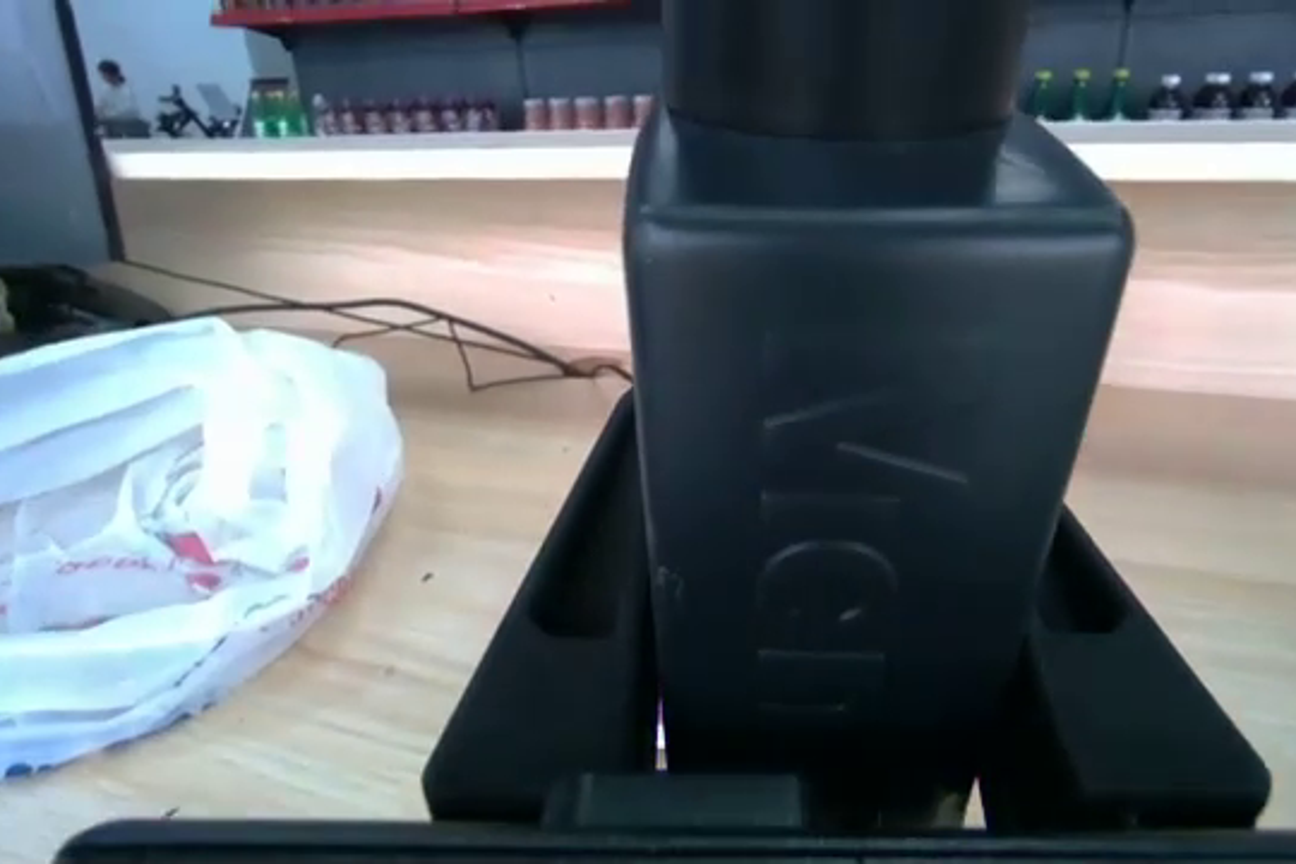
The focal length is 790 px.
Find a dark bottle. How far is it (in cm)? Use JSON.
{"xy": [877, 238], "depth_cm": 5.4}
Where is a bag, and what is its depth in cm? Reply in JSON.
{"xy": [200, 500], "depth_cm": 43.1}
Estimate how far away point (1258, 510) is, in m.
0.400
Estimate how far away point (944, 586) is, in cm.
7.1
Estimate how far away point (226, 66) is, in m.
2.314
